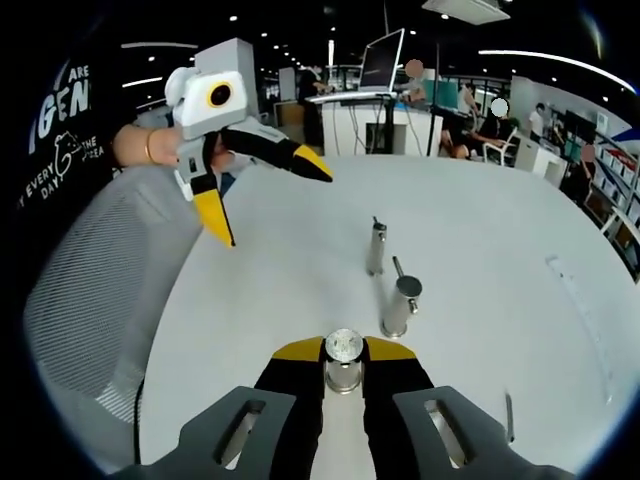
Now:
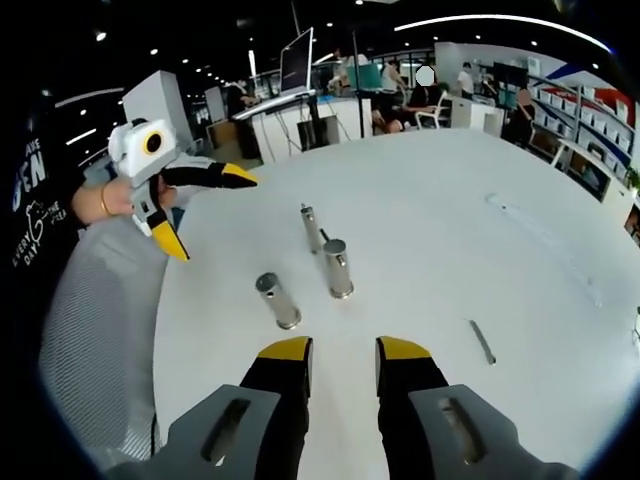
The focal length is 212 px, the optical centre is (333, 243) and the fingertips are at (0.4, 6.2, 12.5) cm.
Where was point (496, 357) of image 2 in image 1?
[514, 437]
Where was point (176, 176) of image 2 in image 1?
[238, 141]
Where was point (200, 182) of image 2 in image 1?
[264, 157]
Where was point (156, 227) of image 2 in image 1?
[201, 194]
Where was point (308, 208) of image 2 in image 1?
[381, 225]
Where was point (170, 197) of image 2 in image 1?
[224, 162]
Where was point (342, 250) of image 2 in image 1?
[417, 294]
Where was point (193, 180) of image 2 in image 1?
[257, 152]
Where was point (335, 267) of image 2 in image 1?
[401, 308]
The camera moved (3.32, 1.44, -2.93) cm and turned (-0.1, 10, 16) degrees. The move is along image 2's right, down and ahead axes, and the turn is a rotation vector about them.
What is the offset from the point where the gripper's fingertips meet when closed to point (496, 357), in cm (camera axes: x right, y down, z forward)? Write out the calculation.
Same point in image 1: (514, 437)
Lens distortion: too large to triangulate
Estimated depth ≈ 13.3 cm
Right of the camera ≈ 15.4 cm
Down from the camera ≈ 10.8 cm
Offset = (right, down, depth) - fingertips = (15.4, 10.8, 13.3) - (0.4, 6.2, 12.5) = (15.0, 4.6, 0.8) cm
Between the fingers? no
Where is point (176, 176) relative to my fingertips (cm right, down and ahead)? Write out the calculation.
Same point in image 1: (238, 141)
Lens distortion: too large to triangulate
Estimated depth ≈ 19.7 cm
Right of the camera ≈ -19.2 cm
Down from the camera ≈ -8.2 cm
Offset = (right, down, depth) - fingertips = (-19.2, -8.2, 19.7) - (0.4, 6.2, 12.5) = (-19.6, -14.4, 7.2) cm
Between the fingers? no
